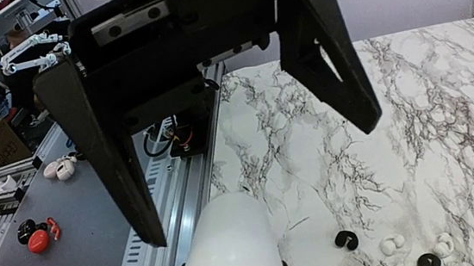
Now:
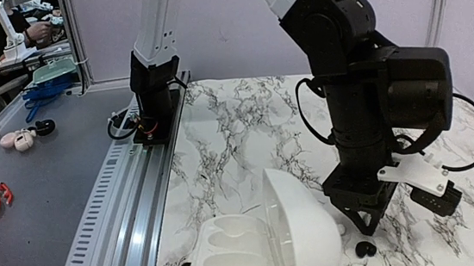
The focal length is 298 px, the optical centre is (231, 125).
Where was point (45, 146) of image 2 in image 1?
[86, 172]
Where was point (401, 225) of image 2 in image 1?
[469, 227]
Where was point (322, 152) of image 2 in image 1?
[376, 141]
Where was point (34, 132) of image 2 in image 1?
[74, 157]
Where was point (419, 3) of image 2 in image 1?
out of view
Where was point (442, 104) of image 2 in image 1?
moved
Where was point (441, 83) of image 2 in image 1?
moved
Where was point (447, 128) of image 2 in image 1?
moved
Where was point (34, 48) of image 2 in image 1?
hidden
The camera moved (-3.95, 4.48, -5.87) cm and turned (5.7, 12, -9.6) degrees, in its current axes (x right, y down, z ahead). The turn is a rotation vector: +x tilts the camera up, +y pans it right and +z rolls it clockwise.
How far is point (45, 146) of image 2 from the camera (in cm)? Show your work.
Same point in image 1: (86, 172)
Lens distortion: too large to triangulate
Estimated depth ≈ 54.3 cm
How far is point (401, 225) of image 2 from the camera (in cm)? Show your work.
Same point in image 1: (469, 227)
Lens distortion: too large to triangulate
Estimated depth ≈ 33.8 cm
